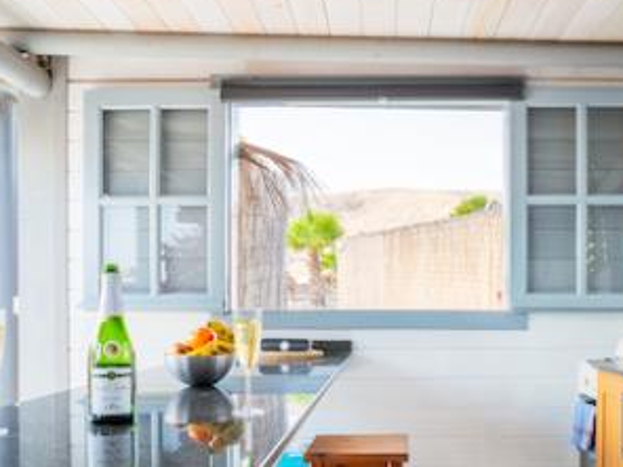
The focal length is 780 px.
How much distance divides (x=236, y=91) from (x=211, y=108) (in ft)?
0.53

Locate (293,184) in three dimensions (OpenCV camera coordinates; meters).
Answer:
(-0.09, -0.27, 4.51)

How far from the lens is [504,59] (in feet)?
12.5

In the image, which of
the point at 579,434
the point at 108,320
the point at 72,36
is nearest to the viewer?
the point at 108,320

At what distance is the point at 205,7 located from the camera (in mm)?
3614

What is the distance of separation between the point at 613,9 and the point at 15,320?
3445 millimetres

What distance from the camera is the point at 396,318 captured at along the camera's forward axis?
13.4ft

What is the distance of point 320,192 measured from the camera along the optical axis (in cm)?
456

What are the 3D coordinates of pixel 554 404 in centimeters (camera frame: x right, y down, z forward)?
(129, 91, 396)

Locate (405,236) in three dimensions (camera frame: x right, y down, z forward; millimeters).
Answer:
(563, 20, 4649)

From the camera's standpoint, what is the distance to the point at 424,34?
150 inches

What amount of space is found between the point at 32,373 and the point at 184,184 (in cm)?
127

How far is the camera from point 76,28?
156 inches

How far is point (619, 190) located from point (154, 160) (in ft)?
8.00

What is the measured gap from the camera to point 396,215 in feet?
15.4

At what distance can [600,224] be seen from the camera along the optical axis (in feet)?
13.1

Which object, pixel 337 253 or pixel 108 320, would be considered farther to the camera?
pixel 337 253

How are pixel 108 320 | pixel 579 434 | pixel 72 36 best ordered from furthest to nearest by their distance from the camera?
pixel 72 36 > pixel 579 434 > pixel 108 320

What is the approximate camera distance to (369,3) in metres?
3.47

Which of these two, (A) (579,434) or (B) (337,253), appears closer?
(A) (579,434)

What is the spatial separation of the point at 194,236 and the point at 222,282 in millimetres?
295

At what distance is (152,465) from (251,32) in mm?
2999

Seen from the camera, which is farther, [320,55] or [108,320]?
[320,55]
